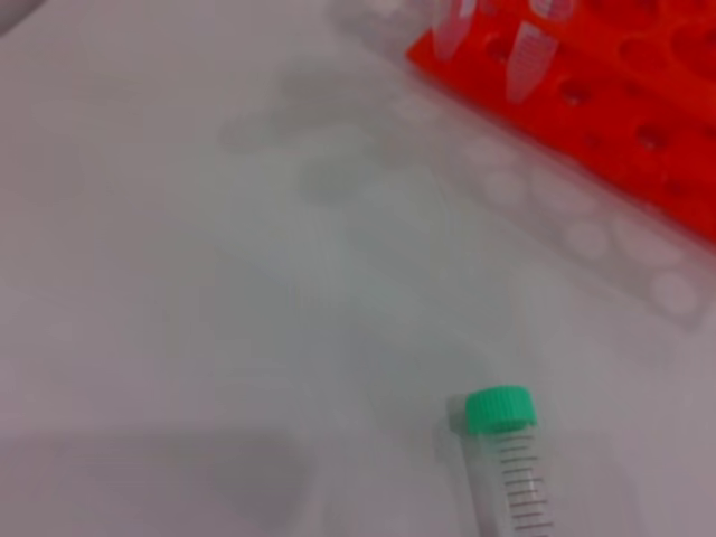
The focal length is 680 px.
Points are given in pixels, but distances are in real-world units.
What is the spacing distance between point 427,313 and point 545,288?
47 mm

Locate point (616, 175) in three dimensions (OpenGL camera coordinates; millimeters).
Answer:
(109, 39, -280)

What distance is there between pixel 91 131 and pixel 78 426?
0.12 m

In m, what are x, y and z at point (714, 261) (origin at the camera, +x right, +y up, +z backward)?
(0.142, 0.004, -0.269)

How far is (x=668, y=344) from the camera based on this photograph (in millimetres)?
250

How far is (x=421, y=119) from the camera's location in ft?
0.95

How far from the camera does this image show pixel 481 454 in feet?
0.73

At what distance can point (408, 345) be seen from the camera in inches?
9.47

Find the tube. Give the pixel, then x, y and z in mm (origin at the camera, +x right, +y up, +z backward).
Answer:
[514,480], at (52, -66, -217)

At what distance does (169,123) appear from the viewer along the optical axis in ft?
0.91

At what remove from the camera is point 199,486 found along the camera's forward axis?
212mm

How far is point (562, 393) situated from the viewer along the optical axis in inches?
9.34

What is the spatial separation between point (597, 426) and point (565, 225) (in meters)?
0.08

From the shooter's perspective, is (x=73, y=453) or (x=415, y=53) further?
(x=415, y=53)

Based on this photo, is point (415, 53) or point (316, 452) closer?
point (316, 452)

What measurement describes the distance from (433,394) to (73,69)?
19.8 centimetres

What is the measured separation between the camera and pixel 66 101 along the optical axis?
278 mm
